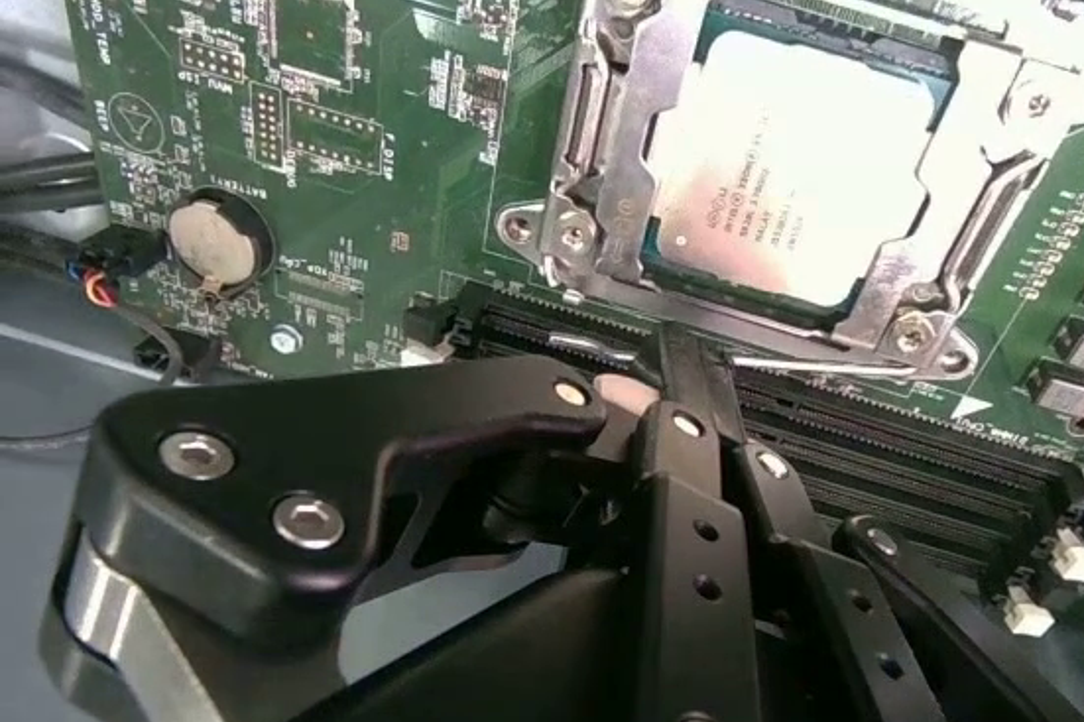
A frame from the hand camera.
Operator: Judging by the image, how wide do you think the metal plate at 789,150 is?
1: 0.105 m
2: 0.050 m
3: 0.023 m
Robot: 2: 0.050 m
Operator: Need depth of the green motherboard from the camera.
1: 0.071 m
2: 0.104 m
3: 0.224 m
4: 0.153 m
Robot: 4: 0.153 m
